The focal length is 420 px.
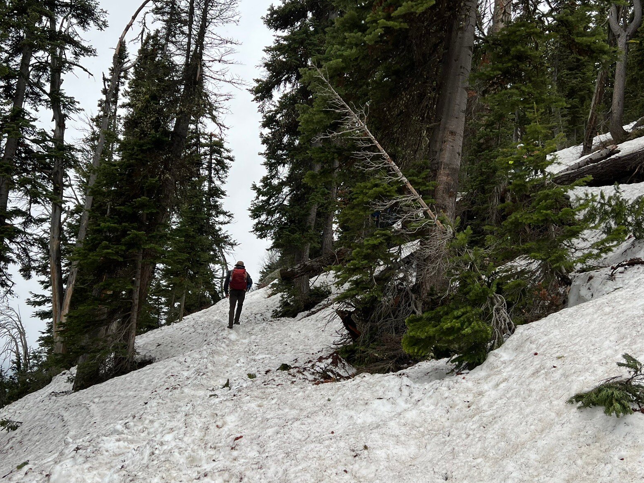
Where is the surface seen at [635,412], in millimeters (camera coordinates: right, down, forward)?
(2581, 1405, 3436)

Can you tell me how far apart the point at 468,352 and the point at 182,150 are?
10.4 m

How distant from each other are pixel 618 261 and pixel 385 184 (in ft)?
13.9

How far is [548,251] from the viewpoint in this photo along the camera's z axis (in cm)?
603

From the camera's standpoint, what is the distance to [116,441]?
597 cm

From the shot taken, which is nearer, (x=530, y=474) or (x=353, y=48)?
(x=530, y=474)

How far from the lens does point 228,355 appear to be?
10274mm

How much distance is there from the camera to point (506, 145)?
1046 centimetres

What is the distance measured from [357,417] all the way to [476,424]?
1475mm

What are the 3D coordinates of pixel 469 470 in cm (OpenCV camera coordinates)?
(137, 212, 389)

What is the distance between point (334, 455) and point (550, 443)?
219 cm

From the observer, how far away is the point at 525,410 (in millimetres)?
4263

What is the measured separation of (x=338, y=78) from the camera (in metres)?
8.61

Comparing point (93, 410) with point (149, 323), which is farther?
point (149, 323)

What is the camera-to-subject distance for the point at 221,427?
5.84 metres

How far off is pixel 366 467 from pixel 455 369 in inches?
85.2

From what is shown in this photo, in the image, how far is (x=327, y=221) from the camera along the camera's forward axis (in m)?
15.3

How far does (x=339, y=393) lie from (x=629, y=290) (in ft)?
14.0

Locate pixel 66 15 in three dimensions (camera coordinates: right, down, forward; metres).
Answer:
(-10.19, -9.02, 17.10)

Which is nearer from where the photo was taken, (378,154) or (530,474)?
(530,474)

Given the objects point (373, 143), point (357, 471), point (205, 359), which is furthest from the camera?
point (205, 359)

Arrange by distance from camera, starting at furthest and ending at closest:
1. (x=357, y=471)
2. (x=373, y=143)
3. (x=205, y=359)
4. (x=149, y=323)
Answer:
(x=149, y=323) > (x=205, y=359) > (x=373, y=143) > (x=357, y=471)

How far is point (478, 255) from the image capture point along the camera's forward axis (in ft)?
19.8
